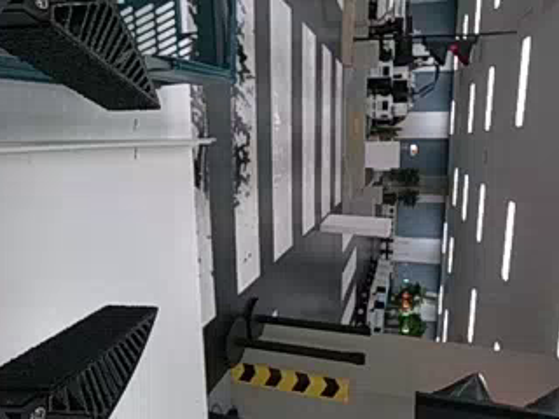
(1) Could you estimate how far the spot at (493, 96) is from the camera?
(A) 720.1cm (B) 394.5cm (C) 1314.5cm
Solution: A
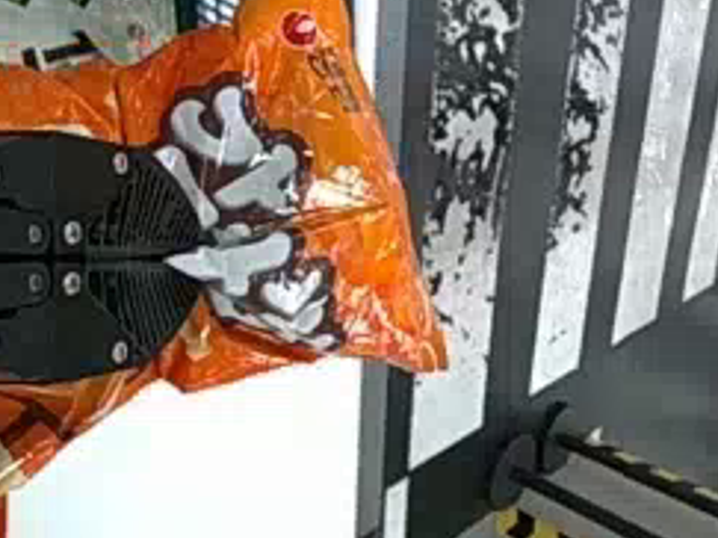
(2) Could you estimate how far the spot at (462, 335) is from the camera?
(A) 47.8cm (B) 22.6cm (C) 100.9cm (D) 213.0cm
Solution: D
